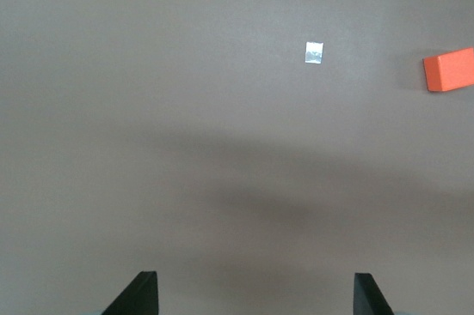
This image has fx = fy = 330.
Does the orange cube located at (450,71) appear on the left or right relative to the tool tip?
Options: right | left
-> right
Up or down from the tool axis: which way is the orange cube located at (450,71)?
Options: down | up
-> up
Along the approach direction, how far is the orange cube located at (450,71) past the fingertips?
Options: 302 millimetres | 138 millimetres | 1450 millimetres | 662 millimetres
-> 302 millimetres
